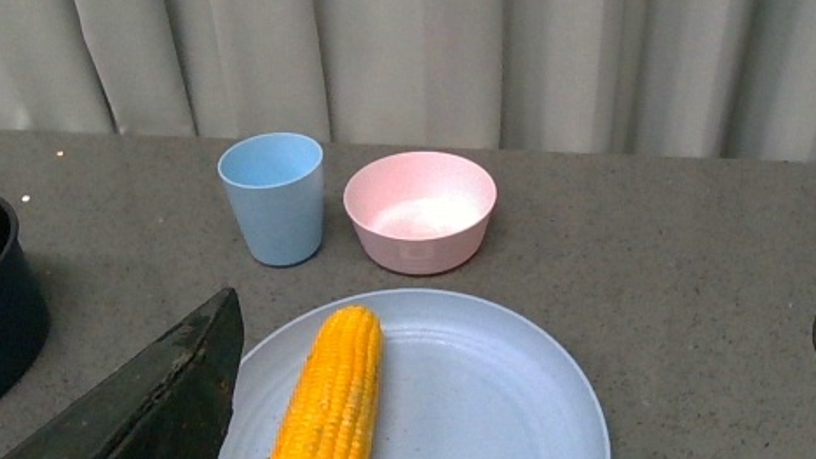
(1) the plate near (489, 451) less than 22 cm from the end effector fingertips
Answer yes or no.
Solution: No.
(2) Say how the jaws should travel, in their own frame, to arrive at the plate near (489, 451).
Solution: Right by 0.9 cm, down by 27.7 cm, forward by 18.0 cm.
